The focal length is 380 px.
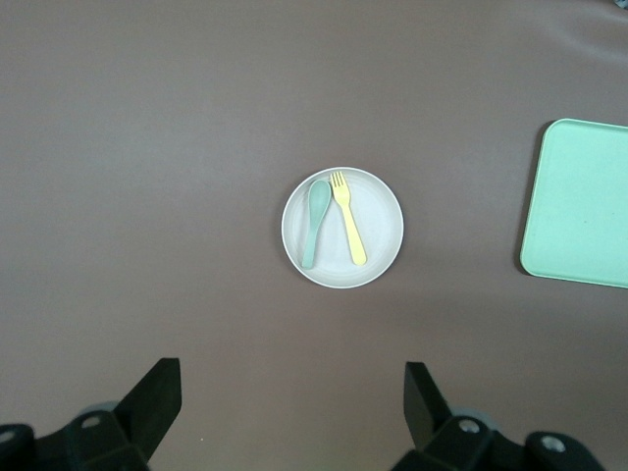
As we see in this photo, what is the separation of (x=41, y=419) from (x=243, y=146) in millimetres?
599

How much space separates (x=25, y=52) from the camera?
605 millimetres

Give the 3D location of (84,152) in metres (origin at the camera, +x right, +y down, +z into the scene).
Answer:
(-0.383, -0.144, 0.623)

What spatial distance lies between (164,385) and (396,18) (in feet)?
2.143

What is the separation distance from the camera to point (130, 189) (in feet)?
2.069

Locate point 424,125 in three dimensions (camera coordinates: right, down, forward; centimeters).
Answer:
(17.8, -19.0, 62.9)

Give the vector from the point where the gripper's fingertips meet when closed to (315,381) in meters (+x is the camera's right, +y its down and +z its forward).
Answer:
(0.008, 0.187, 0.506)

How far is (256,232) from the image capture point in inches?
25.30

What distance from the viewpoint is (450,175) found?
25.13 inches

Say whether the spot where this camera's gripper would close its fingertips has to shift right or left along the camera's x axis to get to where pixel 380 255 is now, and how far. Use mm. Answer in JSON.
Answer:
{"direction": "right", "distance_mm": 117}

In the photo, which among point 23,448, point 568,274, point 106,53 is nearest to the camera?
point 23,448

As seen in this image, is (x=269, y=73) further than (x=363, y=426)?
No

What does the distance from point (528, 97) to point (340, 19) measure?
337 mm

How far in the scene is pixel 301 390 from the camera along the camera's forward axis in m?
0.671

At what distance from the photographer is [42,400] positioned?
66.5 cm

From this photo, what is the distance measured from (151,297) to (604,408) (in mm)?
832

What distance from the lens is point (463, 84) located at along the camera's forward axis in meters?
0.623

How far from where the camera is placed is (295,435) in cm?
67.9

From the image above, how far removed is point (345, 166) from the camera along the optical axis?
635 millimetres

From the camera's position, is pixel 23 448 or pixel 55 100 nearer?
pixel 23 448

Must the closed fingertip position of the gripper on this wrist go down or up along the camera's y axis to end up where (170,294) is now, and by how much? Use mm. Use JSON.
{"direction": "down", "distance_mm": 32}

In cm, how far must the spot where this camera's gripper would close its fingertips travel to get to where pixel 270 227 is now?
49.0

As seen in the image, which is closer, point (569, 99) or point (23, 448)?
point (23, 448)

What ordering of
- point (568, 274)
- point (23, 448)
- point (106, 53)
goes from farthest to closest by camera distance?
point (568, 274)
point (106, 53)
point (23, 448)

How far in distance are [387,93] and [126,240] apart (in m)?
0.500

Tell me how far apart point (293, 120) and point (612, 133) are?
0.533 meters

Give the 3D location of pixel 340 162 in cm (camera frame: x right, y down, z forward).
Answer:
(3.8, -12.9, 63.4)
